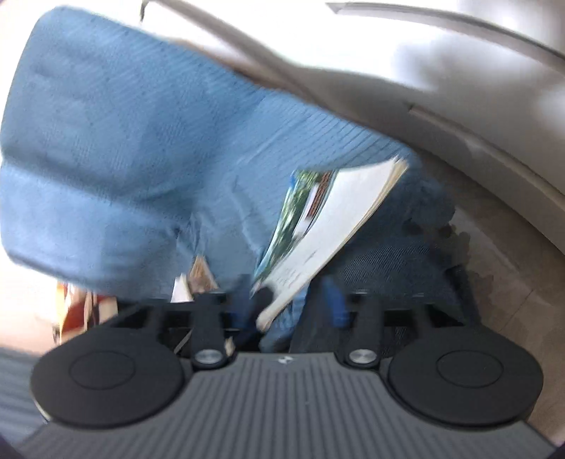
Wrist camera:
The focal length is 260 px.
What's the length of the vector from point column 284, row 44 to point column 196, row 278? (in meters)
0.474

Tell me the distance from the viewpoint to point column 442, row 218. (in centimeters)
36.1

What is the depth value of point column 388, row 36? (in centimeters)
21.3

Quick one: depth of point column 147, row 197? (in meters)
0.507

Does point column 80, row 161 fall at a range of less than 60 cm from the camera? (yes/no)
Yes.

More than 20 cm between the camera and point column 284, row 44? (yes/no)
Yes.

